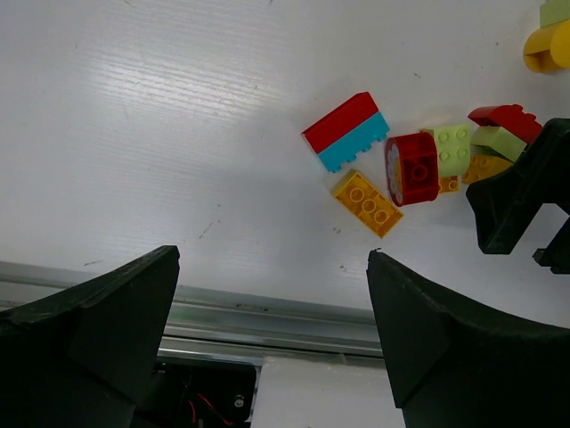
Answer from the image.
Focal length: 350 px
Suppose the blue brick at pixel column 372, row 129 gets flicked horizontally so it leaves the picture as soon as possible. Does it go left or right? right
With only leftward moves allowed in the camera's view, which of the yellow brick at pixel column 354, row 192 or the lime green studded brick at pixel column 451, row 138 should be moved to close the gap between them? the lime green studded brick
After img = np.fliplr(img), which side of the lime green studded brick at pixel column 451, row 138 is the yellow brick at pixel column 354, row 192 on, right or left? right
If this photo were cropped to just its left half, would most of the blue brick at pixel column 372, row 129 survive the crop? no
